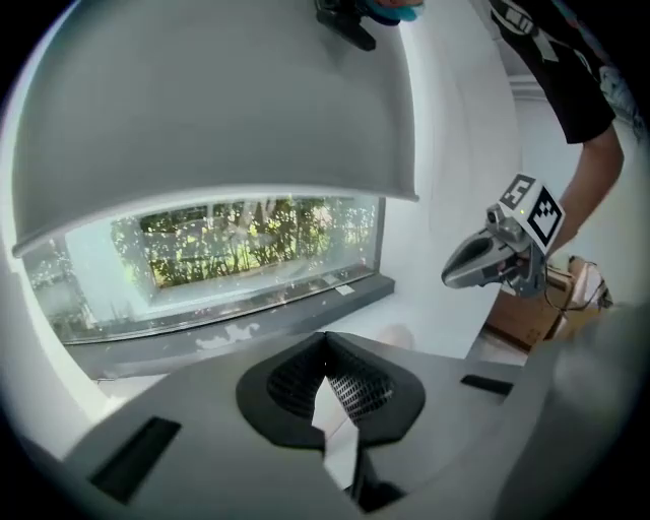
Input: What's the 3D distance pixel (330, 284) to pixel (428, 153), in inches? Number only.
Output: 18.1
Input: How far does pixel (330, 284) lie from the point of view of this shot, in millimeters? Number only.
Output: 467
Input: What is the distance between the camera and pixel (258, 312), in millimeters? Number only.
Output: 341
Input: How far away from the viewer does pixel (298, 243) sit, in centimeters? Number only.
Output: 44.8
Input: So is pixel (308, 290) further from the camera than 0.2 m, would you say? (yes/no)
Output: Yes
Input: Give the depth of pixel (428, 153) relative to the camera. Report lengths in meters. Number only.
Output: 0.308
